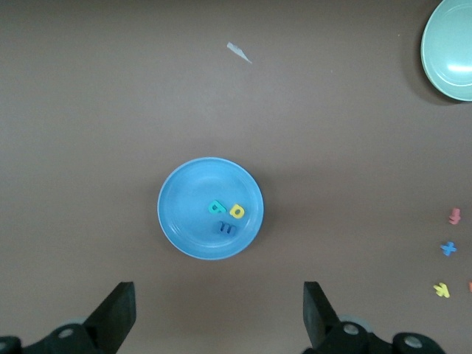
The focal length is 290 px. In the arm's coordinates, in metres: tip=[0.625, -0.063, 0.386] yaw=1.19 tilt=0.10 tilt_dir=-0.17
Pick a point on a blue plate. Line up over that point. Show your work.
Blue plate: at (199, 195)
Going straight down, the gripper lands at: (228, 175)
Error right in the image ≈ -0.057 m
Error up in the image ≈ -0.039 m
Image right, in the arm's axes = (cos(yaw), sin(yaw)) = (cos(1.19), sin(1.19)) = (0.372, 0.928)
Image up, in the arm's axes = (-sin(yaw), cos(yaw)) = (-0.928, 0.372)
Move = error right × image right + error up × image up = -0.057 × (0.372, 0.928) + (-0.039) × (-0.928, 0.372) = (0.015, -0.067) m
Goal = tip + move = (0.625, -0.063) + (0.015, -0.067) = (0.640, -0.130) m
Length of the move = √(0.015² + (-0.067)²) = 0.069 m
Lined up already (within 0.02 m)? 0.069 ≥ 0.02, so no
